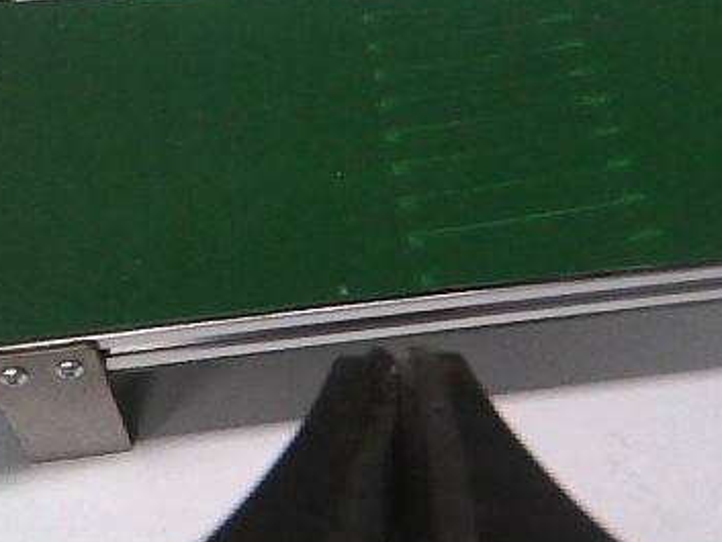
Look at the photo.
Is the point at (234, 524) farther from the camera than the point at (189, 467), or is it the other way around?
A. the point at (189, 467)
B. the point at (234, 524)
A

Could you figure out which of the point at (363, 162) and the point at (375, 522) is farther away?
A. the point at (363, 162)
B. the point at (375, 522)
A

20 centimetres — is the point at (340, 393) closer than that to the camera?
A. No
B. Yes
B

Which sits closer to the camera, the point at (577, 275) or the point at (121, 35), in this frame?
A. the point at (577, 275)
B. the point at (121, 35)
A

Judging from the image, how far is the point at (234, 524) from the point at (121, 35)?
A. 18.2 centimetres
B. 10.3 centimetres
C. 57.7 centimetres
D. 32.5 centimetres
D

